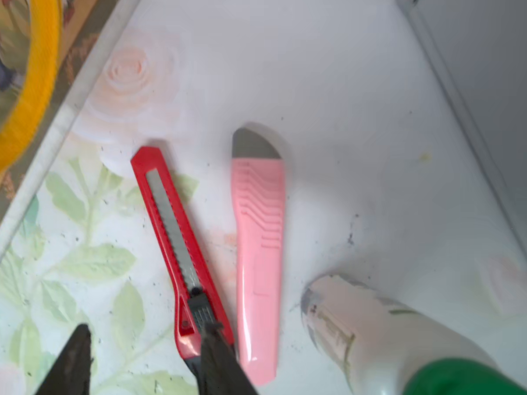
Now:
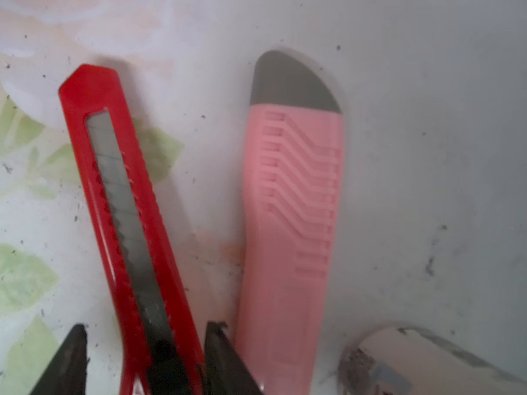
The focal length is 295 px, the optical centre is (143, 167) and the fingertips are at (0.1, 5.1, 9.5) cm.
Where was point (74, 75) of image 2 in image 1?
[138, 152]
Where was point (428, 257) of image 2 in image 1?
[349, 233]
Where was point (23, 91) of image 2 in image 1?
[110, 161]
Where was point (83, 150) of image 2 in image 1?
[145, 190]
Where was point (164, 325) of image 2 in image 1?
[196, 279]
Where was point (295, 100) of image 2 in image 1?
[253, 154]
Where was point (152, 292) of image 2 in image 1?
[188, 263]
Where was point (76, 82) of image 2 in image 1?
[138, 156]
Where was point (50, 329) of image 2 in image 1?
[135, 287]
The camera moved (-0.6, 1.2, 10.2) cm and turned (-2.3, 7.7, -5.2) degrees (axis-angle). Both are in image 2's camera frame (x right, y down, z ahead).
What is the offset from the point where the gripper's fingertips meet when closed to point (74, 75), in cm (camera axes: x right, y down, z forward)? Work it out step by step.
Same point in image 1: (138, 152)
Lens distortion: small
With the camera's turn undone = (138, 152) rotated by (2.3, -7.7, 5.2) degrees = (100, 138)
Disparity in y = 138 - 75 = 63 px
Pixels from centre = 138 - 167 = -29 px
Depth = (focal length · move down - pixels from centre · move ahead) / disparity = (295 · 1.2 - (-29) · 10.2) / 63 = (354 - (-295.8)) / 63 = 649.8 / 63 = 10.3 cm
Right of the camera ≈ -2.4 cm
Down from the camera ≈ -3.0 cm
Offset = (right, down, depth) - fingertips = (-2.4, -3.0, 10.3) - (0.1, 5.1, 9.5) = (-2.5, -8.1, 0.8) cm
Between the fingers? no
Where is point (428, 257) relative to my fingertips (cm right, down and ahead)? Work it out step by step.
Same point in image 1: (349, 233)
Lens distortion: small
With the camera's turn undone = (349, 233) rotated by (2.3, -7.7, 5.2) degrees = (288, 231)
Disparity in x = 288 - 428 = -140 px
Pixels from centre = 288 - 143 = 145 px
Depth = (focal length · move right - pixels from centre · move ahead) / disparity = (295 · (-0.6) - 145 · 10.2) / (-140) = (-177 - 1479) / (-140) = -1656 / (-140) = 11.8 cm
Right of the camera ≈ 11.4 cm
Down from the camera ≈ 3.4 cm
Offset = (right, down, depth) - fingertips = (11.4, 3.4, 11.8) - (0.1, 5.1, 9.5) = (11.3, -1.7, 2.3) cm
Between the fingers? no
